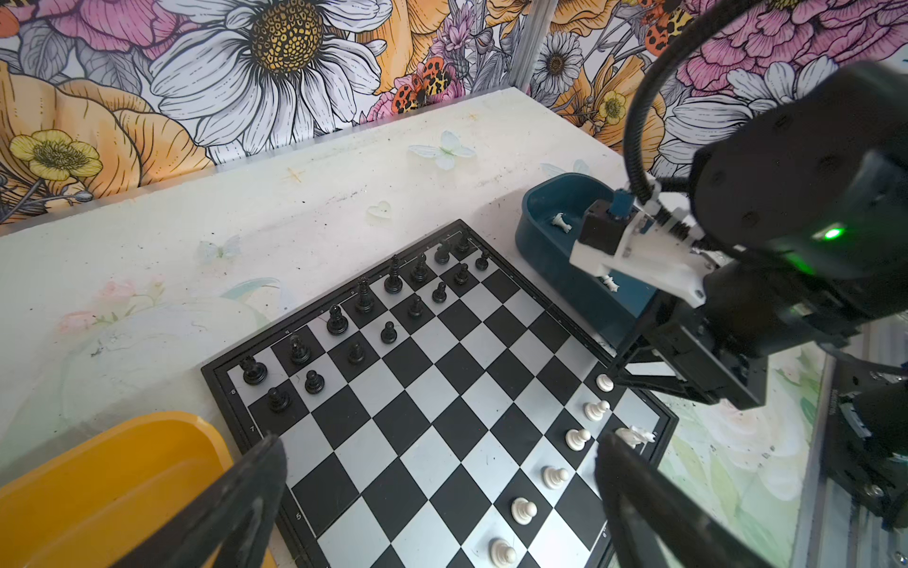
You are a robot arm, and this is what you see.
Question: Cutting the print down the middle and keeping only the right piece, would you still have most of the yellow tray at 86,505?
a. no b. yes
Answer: a.

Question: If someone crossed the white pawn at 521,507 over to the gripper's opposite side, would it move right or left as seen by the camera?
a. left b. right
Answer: a.

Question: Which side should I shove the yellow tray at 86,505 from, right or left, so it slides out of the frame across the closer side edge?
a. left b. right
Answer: b.

